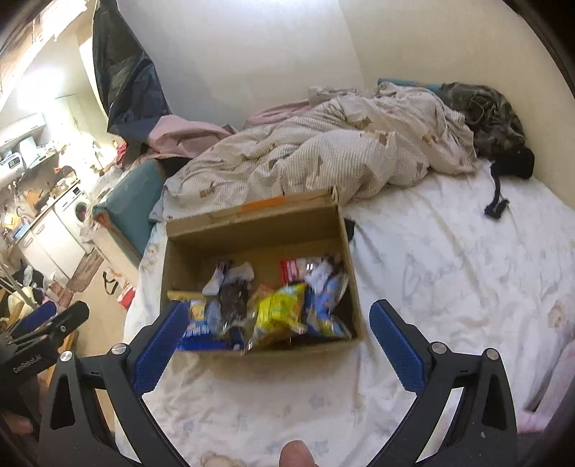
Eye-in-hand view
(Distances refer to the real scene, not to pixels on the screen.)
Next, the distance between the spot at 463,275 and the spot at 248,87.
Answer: 5.4 ft.
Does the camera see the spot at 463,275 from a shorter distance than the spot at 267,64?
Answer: Yes.
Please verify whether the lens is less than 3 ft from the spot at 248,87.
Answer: No.
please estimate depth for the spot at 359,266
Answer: 1.2 ft.
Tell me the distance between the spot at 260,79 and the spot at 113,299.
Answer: 6.2 ft.
